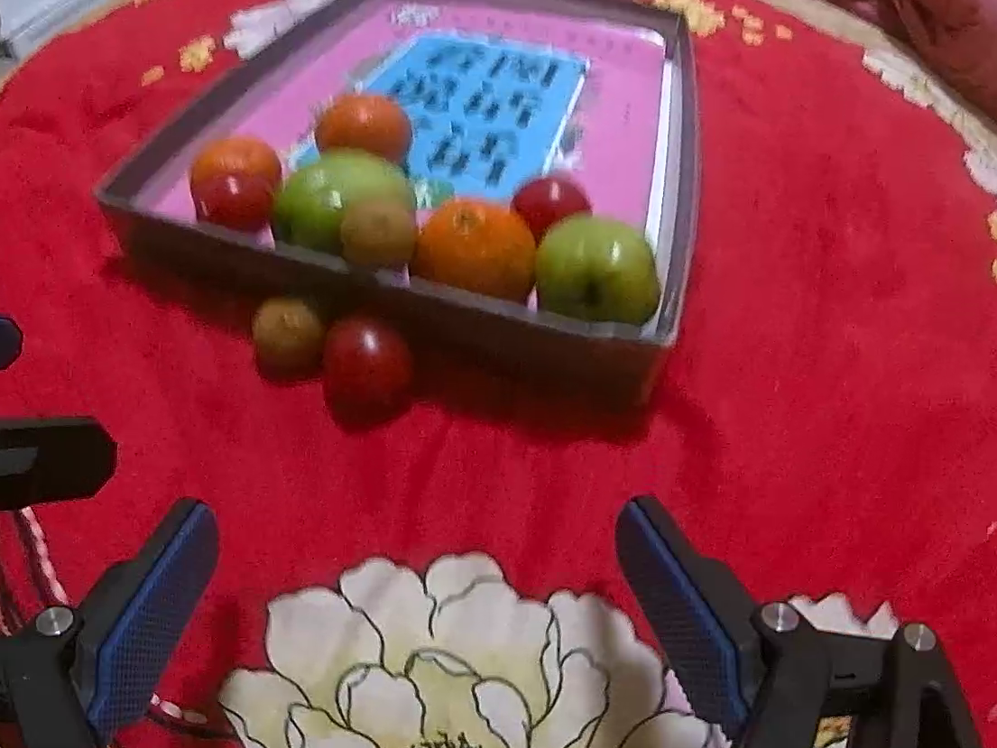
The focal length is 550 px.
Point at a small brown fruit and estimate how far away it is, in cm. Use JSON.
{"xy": [379, 231], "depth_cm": 15.6}
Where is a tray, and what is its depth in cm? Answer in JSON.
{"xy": [624, 137], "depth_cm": 25.0}
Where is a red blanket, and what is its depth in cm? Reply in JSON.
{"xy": [885, 410], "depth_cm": 14.9}
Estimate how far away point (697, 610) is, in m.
0.075
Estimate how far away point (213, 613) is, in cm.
13.6
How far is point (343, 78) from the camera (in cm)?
29.7
